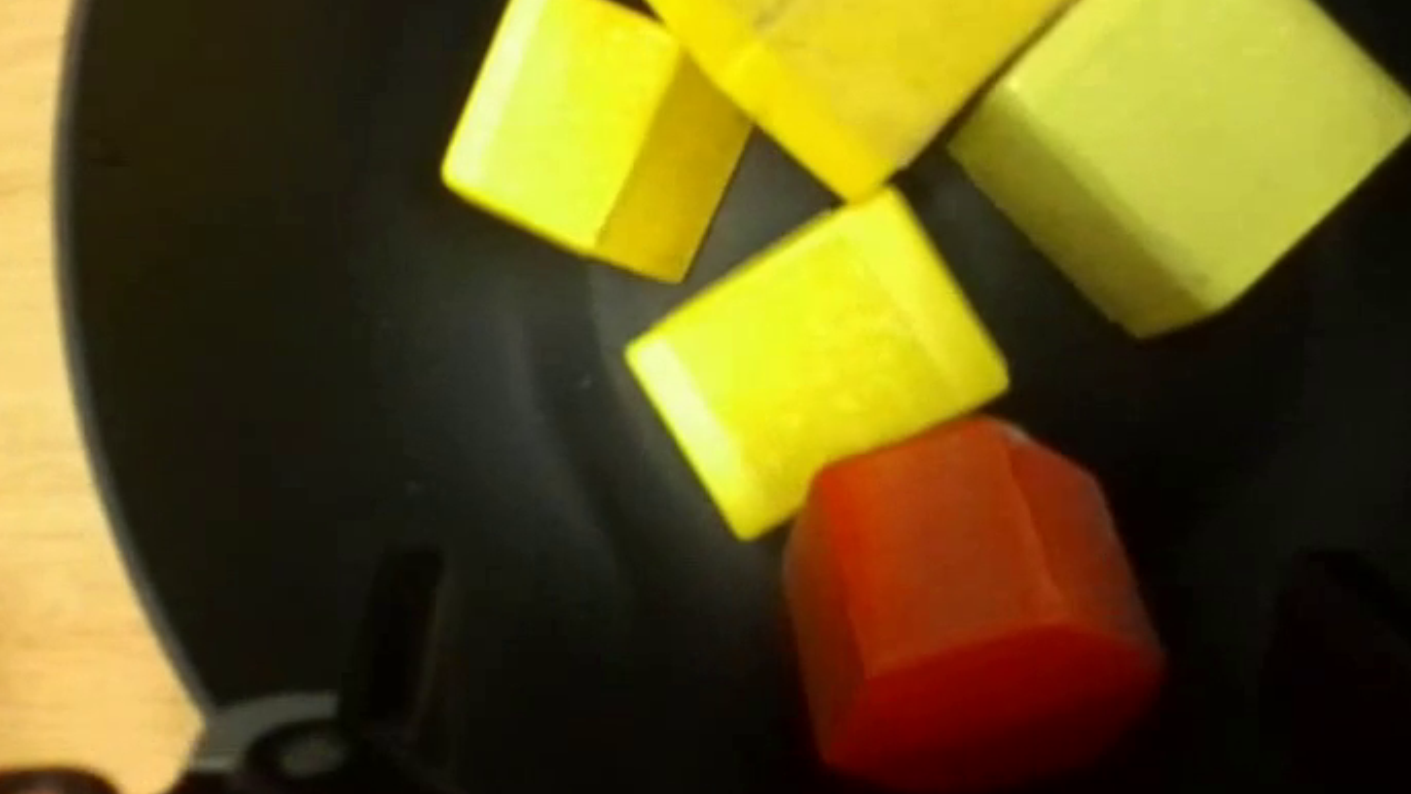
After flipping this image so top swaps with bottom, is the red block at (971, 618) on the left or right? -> right
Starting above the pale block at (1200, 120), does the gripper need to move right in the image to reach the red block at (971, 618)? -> no
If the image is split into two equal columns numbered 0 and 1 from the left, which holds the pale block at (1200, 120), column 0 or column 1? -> column 1
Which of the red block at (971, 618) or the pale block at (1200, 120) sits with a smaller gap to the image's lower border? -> the red block
